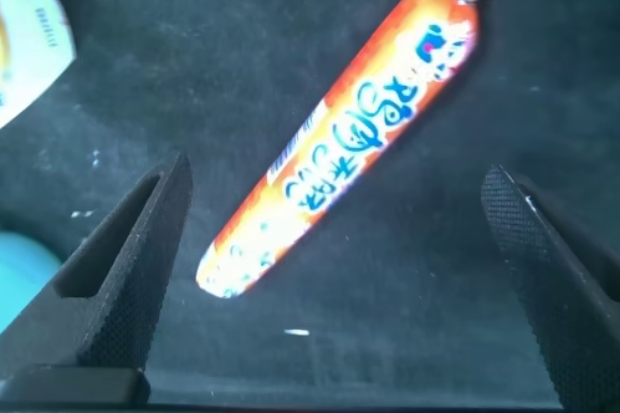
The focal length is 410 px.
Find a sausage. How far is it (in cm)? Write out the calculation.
Location: (341, 146)
Edges: (315, 109), (376, 160)
Size in pixels = sqrt((376 - 315)^2 + (160 - 109)^2) = 80 px
Real size ≈ 2.8 cm
Distance = focal length * real size / size in pixels = 410 * 2.8 / 80 = 14.3 cm
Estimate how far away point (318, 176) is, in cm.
14.8
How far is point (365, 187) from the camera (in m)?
0.17
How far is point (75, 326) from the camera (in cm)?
7.8
